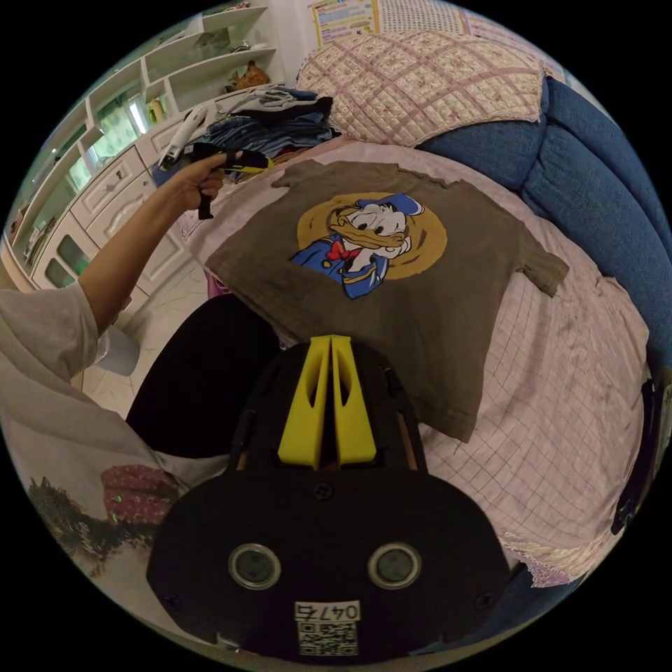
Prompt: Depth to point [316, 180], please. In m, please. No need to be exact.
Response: 0.34 m.

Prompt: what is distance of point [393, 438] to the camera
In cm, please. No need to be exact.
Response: 6 cm.

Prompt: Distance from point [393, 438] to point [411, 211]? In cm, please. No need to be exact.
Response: 33 cm.

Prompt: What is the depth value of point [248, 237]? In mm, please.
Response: 281 mm.

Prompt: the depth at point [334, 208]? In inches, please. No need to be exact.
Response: 11 in.

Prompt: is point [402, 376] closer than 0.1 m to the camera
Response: No.

